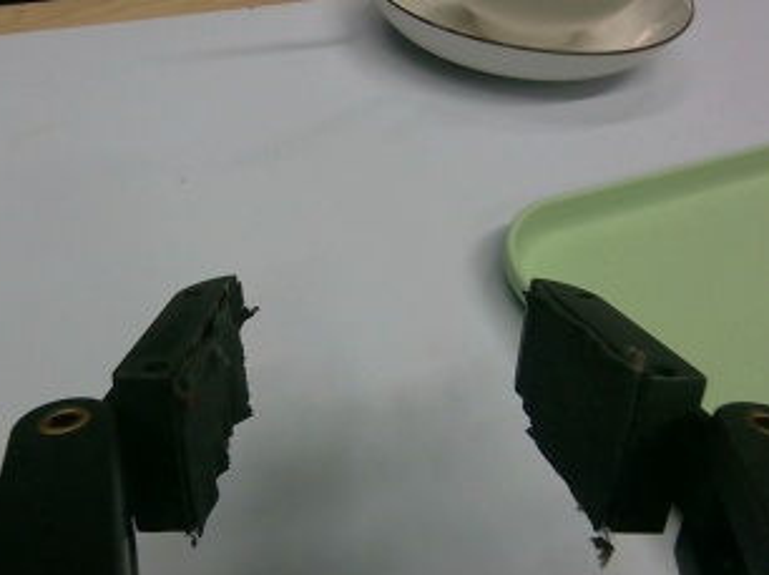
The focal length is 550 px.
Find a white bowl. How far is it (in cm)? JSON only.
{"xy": [596, 56], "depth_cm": 25.4}
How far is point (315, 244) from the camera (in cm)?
21.0
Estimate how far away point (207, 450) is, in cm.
8.1
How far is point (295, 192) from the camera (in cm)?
23.0
